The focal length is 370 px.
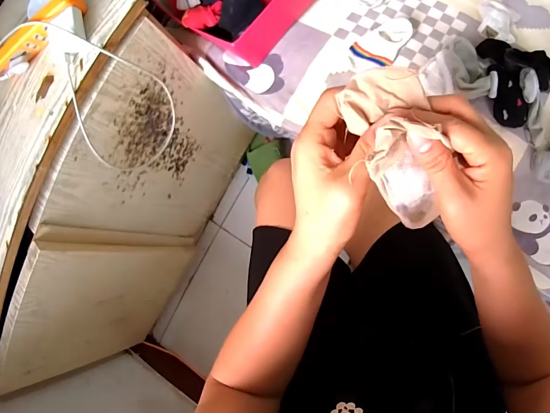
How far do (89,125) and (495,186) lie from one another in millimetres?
505

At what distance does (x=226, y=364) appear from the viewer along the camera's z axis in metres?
0.349

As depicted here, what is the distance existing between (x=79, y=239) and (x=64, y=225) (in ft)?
0.186

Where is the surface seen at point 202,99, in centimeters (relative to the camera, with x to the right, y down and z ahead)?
(-14.6, -20.6, 68.9)

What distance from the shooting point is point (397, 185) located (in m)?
0.256

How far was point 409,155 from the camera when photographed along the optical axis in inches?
9.37

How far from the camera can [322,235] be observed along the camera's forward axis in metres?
0.263

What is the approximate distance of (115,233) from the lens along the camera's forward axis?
0.669 metres

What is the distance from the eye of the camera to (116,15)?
0.414 meters

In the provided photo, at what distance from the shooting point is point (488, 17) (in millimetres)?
496

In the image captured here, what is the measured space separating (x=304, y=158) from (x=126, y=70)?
0.365m

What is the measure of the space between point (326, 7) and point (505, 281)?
546 mm

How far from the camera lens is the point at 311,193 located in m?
0.258

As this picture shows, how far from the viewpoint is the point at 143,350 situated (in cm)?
102.7

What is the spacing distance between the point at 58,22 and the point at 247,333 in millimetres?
463

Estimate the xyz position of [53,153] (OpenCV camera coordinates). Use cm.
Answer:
(-31.1, -7.0, 43.8)

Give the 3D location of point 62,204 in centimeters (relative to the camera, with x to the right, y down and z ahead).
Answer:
(-32.9, -0.2, 49.5)
